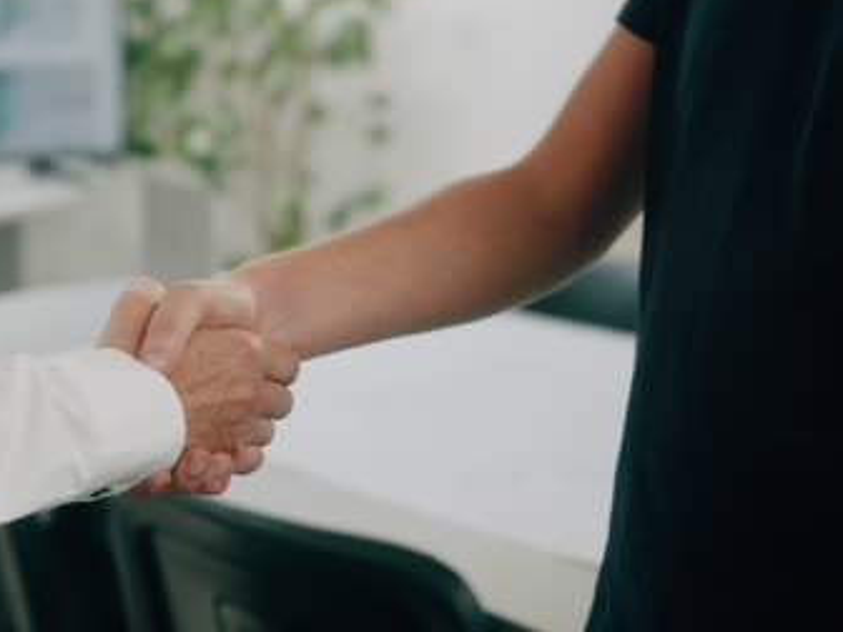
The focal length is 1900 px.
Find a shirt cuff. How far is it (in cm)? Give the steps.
Pixel: (126, 420)
Opposite edges: (111, 349), (136, 482)
Size in pixels = sqrt((136 - 111)^2 + (482 - 349)^2) = 135 px
True size ≈ 8.5 cm
Distance = focal length * true size / size in pixels = 1900 * 8.5 / 135 = 119.6 cm
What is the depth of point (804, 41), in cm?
105.4
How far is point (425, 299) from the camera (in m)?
1.34
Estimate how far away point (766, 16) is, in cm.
106.9
